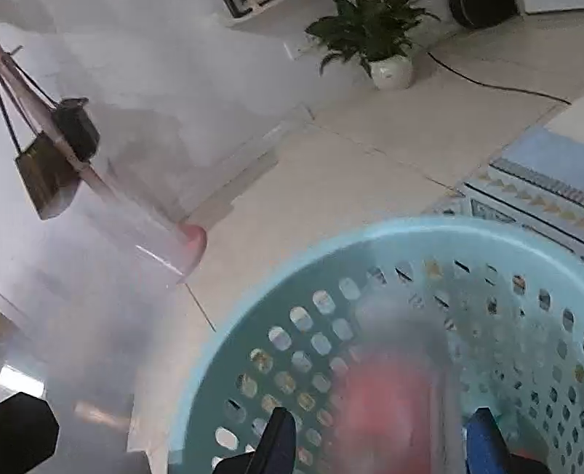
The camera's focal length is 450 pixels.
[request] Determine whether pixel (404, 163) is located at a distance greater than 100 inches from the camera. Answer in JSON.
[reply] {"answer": false}
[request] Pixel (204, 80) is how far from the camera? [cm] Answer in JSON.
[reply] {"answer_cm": 173.7}
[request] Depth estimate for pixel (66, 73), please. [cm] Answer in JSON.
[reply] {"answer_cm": 146.6}
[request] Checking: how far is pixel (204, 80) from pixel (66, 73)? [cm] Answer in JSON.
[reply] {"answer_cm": 56.7}
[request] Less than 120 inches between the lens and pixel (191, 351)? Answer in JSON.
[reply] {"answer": true}
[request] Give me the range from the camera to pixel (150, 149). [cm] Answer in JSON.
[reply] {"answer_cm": 175.1}
